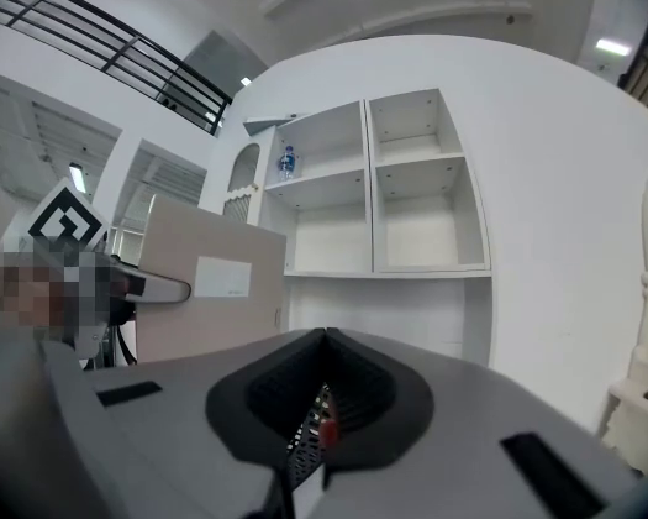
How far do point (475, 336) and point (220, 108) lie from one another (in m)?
3.436

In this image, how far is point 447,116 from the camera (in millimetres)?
419

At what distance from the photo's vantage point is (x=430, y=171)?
46.8 cm

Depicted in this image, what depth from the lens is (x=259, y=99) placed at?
141.1 centimetres

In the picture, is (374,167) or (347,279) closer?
(374,167)

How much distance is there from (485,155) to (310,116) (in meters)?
0.718

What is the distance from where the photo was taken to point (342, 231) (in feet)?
2.500

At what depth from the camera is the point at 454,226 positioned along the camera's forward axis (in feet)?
1.878

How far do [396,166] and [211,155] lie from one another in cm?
230.8

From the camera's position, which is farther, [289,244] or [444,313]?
[289,244]

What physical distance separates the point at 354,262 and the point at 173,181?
2.653 meters

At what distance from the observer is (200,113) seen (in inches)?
74.77

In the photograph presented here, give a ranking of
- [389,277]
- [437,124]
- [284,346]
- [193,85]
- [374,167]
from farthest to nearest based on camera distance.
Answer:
1. [193,85]
2. [437,124]
3. [374,167]
4. [389,277]
5. [284,346]

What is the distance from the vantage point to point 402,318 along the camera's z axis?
2.097 ft

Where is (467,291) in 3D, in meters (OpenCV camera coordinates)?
(0.466, 0.113, 0.518)

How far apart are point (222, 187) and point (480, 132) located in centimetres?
177.4

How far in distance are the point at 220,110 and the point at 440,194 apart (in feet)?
9.880

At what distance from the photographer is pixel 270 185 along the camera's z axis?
64.7 cm

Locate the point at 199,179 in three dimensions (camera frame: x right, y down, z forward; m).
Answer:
(-1.626, -0.997, 1.995)

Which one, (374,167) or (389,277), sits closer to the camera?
(389,277)

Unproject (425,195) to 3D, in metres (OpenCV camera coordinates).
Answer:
(0.385, -0.235, 0.621)

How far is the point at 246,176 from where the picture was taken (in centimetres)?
71.3

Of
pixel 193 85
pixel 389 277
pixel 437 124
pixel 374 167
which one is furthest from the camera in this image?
pixel 193 85
